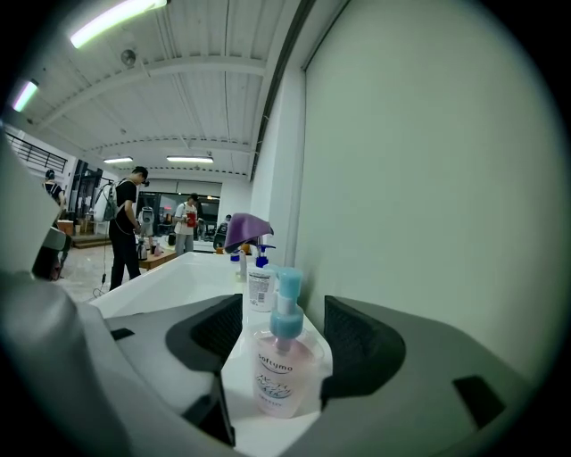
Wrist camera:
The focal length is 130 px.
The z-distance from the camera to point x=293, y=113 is 78 cm.
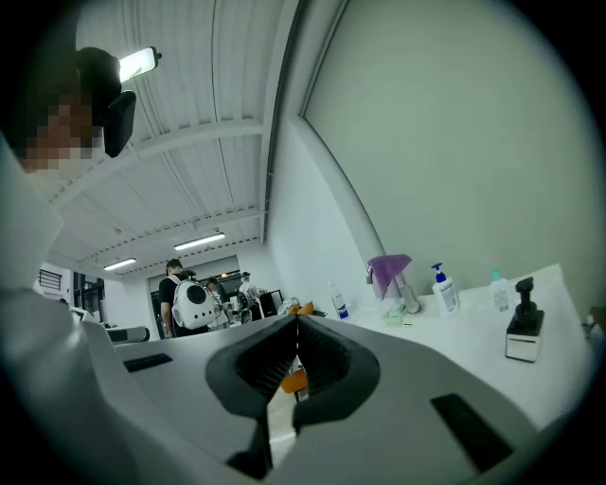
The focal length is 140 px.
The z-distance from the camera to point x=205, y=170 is 170 cm.
